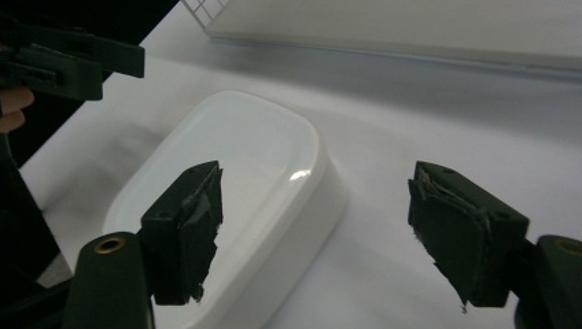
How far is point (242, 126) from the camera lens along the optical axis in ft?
0.55

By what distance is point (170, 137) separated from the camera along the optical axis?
0.19 metres

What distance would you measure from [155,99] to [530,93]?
1.173 ft

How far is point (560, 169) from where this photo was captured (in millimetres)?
145

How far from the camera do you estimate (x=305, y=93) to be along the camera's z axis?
25.3cm

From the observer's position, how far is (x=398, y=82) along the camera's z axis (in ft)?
0.70

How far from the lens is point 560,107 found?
0.520 ft

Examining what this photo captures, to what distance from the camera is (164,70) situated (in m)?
0.39

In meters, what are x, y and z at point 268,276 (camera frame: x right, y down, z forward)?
(-0.013, 0.068, 0.183)

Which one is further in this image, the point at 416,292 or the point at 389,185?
the point at 389,185

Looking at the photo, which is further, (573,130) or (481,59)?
(481,59)

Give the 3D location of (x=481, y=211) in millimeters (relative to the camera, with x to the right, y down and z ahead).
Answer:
(44, 11, 68)

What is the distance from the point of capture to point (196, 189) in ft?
0.26

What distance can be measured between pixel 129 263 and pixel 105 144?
35.5 centimetres

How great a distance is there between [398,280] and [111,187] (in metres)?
0.29

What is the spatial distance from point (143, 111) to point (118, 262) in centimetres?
33.8

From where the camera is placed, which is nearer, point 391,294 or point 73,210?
point 391,294
